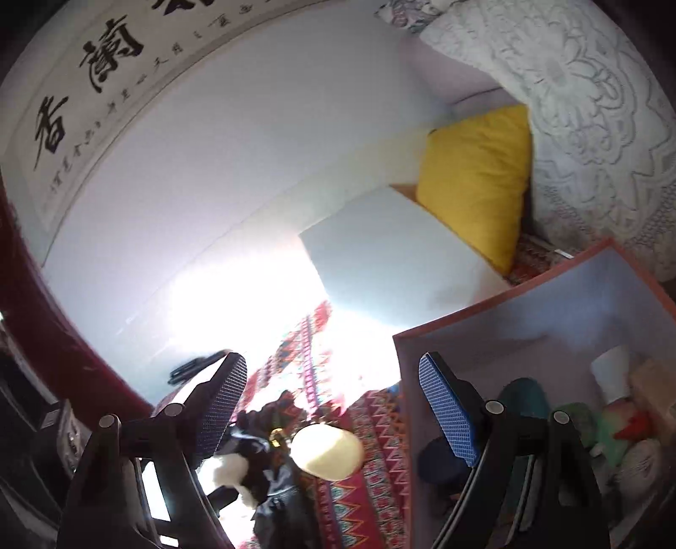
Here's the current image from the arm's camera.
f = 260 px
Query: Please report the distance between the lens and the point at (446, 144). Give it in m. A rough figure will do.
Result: The estimated depth of the point at (446, 144) from the camera is 0.55 m.
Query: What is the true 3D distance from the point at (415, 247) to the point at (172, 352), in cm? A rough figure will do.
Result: The distance separating the point at (415, 247) and the point at (172, 352) is roughly 98 cm.
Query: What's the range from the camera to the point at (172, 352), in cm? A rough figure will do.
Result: The distance between the lens and the point at (172, 352) is 90 cm.
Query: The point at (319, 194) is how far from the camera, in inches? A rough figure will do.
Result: In this image, the depth of the point at (319, 194) is roughly 30 in.
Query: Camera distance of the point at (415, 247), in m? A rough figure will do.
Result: Looking through the camera, the point at (415, 247) is about 0.56 m away.
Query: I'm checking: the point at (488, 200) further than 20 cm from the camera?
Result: Yes.
